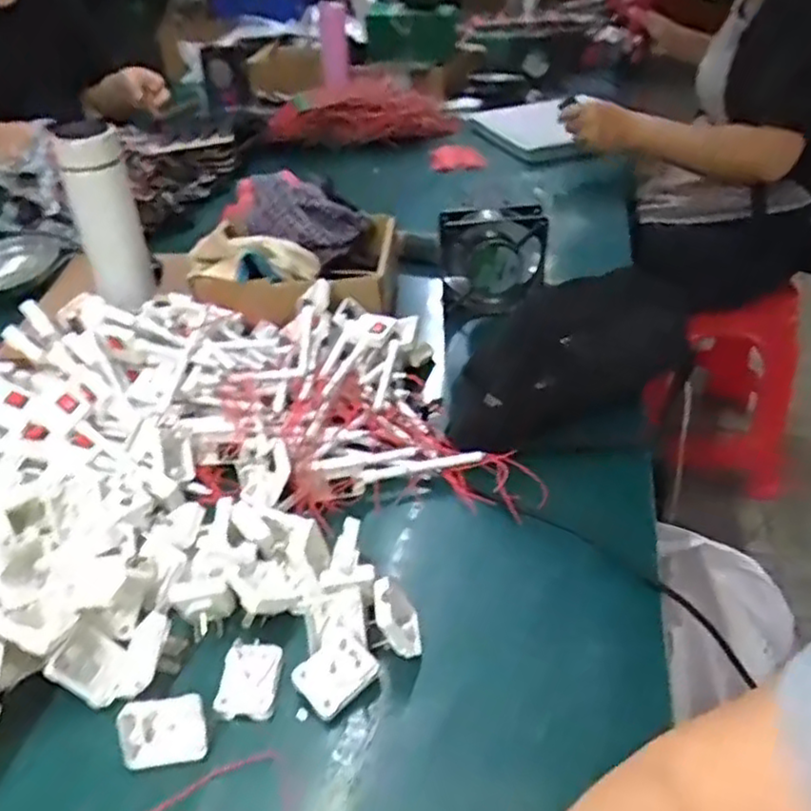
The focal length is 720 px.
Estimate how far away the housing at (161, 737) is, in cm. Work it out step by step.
Opposite edges: (117, 738), (206, 724)
Actual size ≈ 5.5 cm
Size in pixels = √((206 - 117)² + (738 - 724)²) = 90 px
Distance from the camera = focal length · actual size / size in pixels = 720 · 5.5 / 90 = 44.0 cm
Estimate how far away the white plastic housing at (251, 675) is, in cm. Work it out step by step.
Opposite edges: (256, 641), (241, 717)
Actual size ≈ 5.1 cm
Size in pixels = √((256 - 241)² + (717 - 641)²) = 77 px
Distance from the camera = focal length · actual size / size in pixels = 720 · 5.1 / 77 = 47.7 cm
